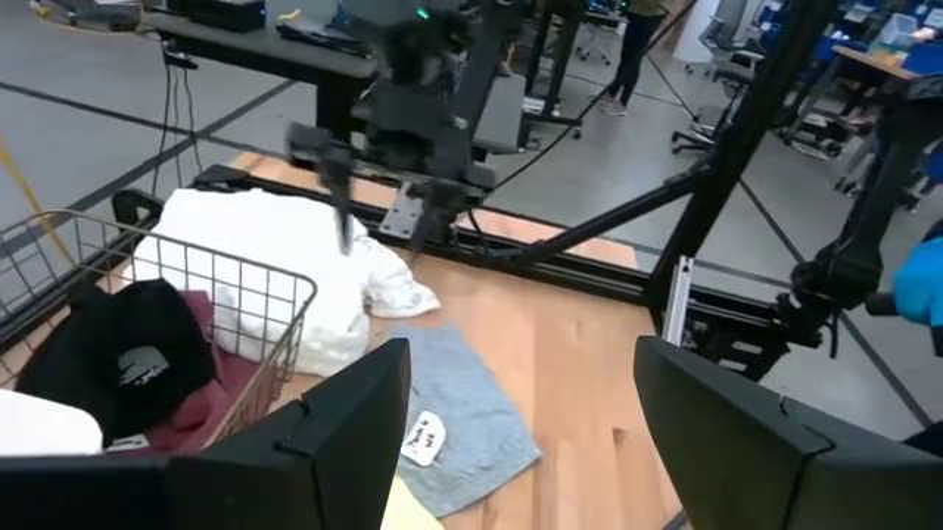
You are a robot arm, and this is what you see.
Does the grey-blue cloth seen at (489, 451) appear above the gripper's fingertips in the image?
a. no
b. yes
a.

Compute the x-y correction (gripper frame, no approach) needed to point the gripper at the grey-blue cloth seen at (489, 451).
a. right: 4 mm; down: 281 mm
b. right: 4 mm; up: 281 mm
a.

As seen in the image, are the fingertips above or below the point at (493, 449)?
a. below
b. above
b.

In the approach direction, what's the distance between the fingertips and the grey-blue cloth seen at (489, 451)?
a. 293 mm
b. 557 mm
a.

